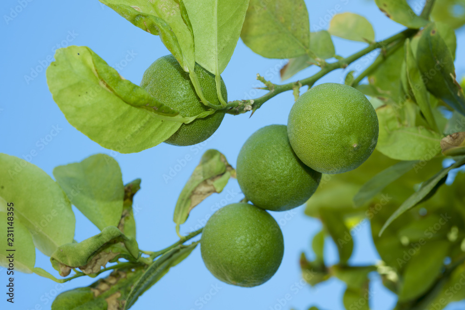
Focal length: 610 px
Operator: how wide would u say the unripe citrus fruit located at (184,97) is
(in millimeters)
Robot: approximately 51 millimeters
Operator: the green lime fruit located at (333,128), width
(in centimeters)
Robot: approximately 5.0 centimeters
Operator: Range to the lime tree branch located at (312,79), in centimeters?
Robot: approximately 39.2 centimeters
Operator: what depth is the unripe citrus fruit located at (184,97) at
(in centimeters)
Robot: approximately 32.7 centimeters
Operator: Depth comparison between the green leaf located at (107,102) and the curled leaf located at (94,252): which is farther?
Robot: the curled leaf
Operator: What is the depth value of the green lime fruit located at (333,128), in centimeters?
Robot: approximately 32.7 centimeters
